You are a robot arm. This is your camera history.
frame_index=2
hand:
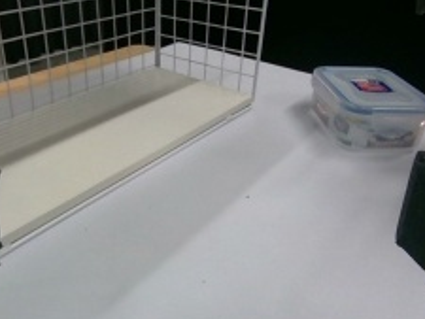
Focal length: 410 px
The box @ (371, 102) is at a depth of 0.416 m.
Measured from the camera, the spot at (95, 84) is 0.522 m away.
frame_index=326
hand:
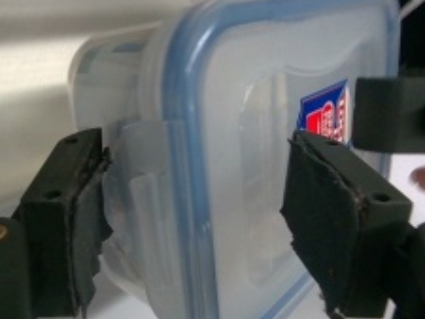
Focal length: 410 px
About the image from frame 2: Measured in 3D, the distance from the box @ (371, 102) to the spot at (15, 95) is 0.385 m.
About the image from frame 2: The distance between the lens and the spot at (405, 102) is 0.422 m.
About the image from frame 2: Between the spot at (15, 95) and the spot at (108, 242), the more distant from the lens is the spot at (15, 95).
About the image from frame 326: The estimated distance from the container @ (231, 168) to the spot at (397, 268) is 0.038 m.
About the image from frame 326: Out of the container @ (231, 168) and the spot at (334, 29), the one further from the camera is the spot at (334, 29).
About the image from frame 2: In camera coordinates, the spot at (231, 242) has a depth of 0.301 m.
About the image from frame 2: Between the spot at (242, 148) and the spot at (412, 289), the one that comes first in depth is the spot at (412, 289).
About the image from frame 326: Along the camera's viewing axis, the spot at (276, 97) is 0.107 m out.
